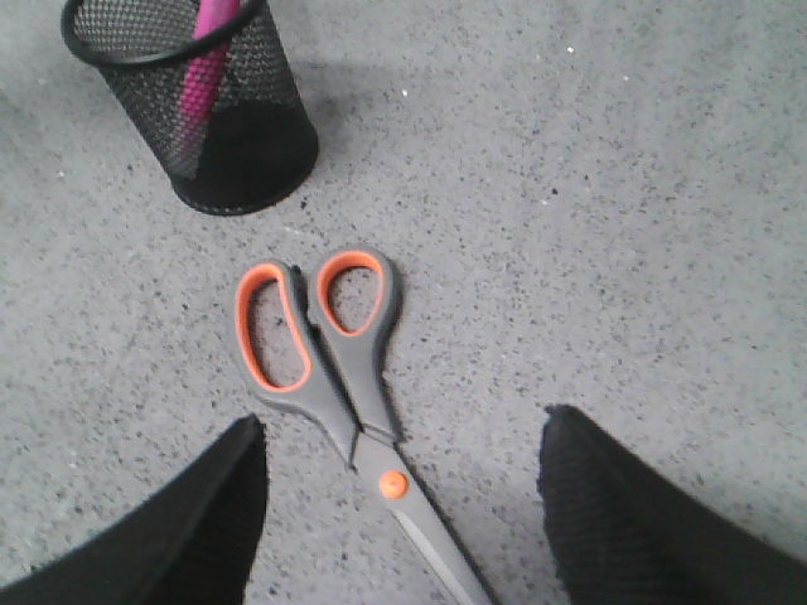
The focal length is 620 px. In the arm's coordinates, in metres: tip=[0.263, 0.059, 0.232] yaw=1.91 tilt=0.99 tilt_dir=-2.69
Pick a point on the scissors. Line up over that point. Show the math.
Scissors: pixel (337, 391)
Where the gripper would land: (473, 577)
Gap right in the picture ≈ -0.048 m
Gap up in the picture ≈ 0.069 m
Picture right, in the arm's axes = (cos(yaw), sin(yaw)) = (cos(1.91), sin(1.91)) = (-0.333, 0.943)
Picture up, in the arm's axes = (-sin(yaw), cos(yaw)) = (-0.943, -0.333)
Move = gap right · picture right + gap up · picture up = -0.048 · (-0.333, 0.943) + 0.069 · (-0.943, -0.333) = (-0.049, -0.068) m
Goal = tip + move = (0.263, 0.059) + (-0.049, -0.068) = (0.214, -0.009) m
Length of the move = √((-0.049)² + (-0.068)²) = 0.084 m
Already lined up (within 0.02 m)? 0.084 ≥ 0.02, so no
